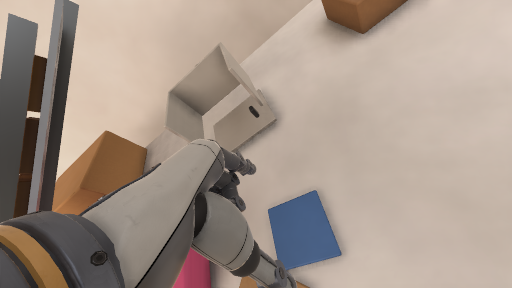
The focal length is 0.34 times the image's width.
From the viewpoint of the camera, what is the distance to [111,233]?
0.201ft

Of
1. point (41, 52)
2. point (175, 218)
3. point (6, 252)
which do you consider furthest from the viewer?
point (41, 52)

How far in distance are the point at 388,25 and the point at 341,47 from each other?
0.253ft

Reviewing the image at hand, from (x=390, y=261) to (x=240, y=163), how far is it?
177 millimetres

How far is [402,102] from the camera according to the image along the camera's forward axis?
0.25 m

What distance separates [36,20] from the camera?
58.2 centimetres

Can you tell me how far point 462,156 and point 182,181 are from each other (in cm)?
26.6

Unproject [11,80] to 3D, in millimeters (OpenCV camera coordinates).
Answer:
(-346, -90, 264)

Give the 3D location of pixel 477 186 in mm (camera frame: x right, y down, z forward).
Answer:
(207, 40, 174)

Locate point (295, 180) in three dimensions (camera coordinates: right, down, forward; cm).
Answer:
(6.0, 5.6, 28.4)

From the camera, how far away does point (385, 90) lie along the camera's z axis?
0.889 ft

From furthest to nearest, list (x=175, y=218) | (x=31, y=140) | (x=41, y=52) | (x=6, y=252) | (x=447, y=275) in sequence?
(x=41, y=52)
(x=31, y=140)
(x=447, y=275)
(x=175, y=218)
(x=6, y=252)

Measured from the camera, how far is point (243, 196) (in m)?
0.33

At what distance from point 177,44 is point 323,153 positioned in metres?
0.72

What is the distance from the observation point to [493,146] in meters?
0.18

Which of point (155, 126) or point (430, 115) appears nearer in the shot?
point (430, 115)

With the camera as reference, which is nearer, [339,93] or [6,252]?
[6,252]

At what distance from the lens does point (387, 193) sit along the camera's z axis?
0.693ft

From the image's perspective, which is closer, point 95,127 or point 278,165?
point 278,165

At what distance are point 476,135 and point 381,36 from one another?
0.721 ft

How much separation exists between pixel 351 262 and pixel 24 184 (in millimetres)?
495

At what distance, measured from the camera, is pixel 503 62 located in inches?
8.18

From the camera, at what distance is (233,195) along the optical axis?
0.544 ft
